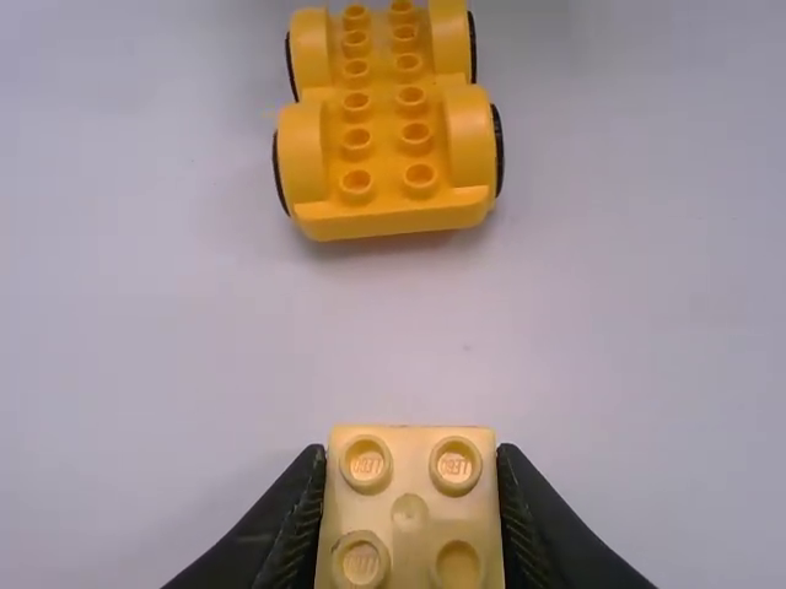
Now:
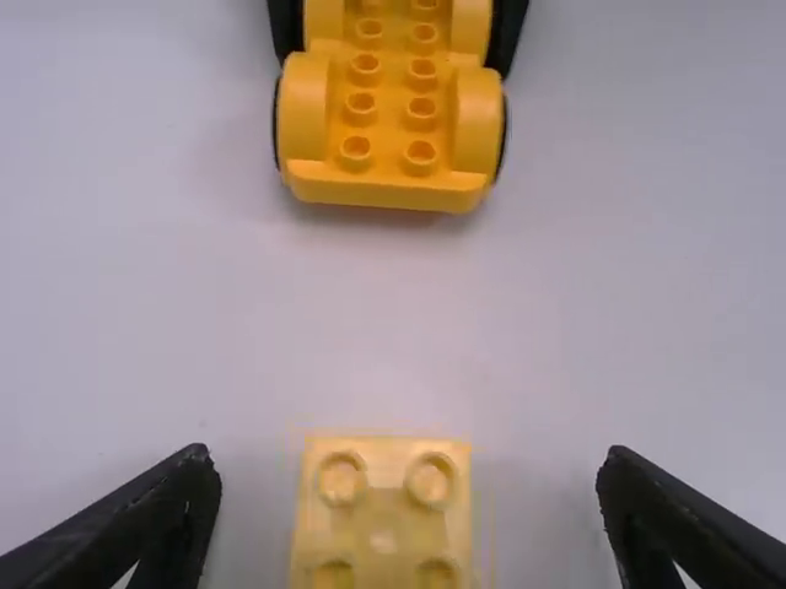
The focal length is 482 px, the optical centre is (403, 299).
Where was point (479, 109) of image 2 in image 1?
[469, 125]
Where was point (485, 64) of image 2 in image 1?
[471, 80]
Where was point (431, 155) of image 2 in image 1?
[430, 176]
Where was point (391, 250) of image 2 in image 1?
[407, 274]
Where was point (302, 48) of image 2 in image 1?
[297, 98]
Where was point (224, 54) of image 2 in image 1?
[231, 117]
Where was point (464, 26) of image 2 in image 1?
[446, 48]
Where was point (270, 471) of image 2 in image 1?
hidden
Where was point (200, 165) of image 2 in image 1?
[221, 222]
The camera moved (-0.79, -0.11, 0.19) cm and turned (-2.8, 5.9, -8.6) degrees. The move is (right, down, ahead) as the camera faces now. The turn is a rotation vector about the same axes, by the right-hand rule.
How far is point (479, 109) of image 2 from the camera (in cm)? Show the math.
Match in image 1: (469, 125)
Lens distortion: small
Corrected for the turn = (469, 125) rotated by (2.8, -5.9, 8.6) degrees = (447, 108)
Parallax in x = 447 - 479 = -32 px
Pixels from centre = 447 - 403 = 44 px
Depth = (focal length * move right - pixels from centre * move ahead) / parallax = (482 * (-0.79) - 44 * 0.19) / (-32) = (-380.78 - 8.36) / (-32) = -389.14 / (-32) = 12.2 cm
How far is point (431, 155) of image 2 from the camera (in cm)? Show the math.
Match in image 1: (430, 176)
Lens distortion: small
Corrected for the turn = (430, 176) rotated by (2.8, -5.9, 8.6) degrees = (401, 153)
Parallax in x = 401 - 431 = -30 px
Pixels from centre = 401 - 403 = -2 px
Depth = (focal length * move right - pixels from centre * move ahead) / parallax = (482 * (-0.79) - (-2) * 0.19) / (-30) = (-380.78 - (-0.38)) / (-30) = -380.4 / (-30) = 12.7 cm
